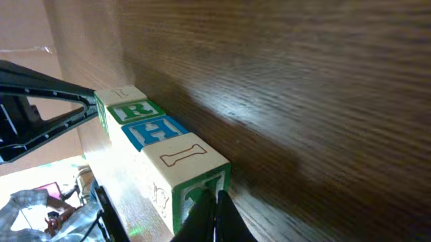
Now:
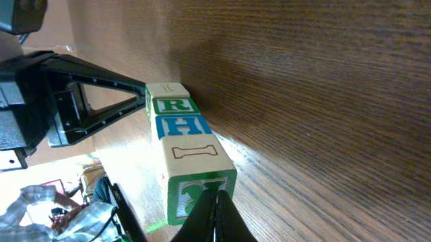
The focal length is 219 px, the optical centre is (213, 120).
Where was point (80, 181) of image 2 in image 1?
[76, 183]
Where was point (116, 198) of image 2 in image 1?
[101, 201]
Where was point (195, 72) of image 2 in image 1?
[143, 72]
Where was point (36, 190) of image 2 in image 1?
[27, 194]
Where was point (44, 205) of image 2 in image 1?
[38, 208]
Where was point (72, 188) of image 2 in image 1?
[68, 190]
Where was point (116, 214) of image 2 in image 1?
[101, 218]
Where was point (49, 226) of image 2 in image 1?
[42, 229]
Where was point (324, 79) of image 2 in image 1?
[248, 78]
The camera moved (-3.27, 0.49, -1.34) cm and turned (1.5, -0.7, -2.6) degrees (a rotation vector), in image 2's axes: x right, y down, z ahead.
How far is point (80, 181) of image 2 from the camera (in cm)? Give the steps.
Same point in image 1: (76, 183)
Lens distortion: small
Corrected for the turn = (76, 183) rotated by (-1.5, 0.7, 2.6) degrees = (76, 183)
Shift in x = 76 - 80 = -4 px, too small to triangulate
Depth: about 224.1 cm
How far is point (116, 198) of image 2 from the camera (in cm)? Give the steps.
Same point in image 1: (101, 201)
Lens distortion: small
Corrected for the turn = (101, 201) rotated by (-1.5, 0.7, 2.6) degrees = (100, 202)
Shift in x = 100 - 116 = -16 px
Pixels from centre = 100 - 213 = -113 px
Depth = (focal length * move right - pixels from centre * move ahead) / shift = (219 * (-3.27) - (-113) * (-1.34)) / (-16) = (-716.13 - 151.42) / (-16) = -867.55 / (-16) = 54.2 cm
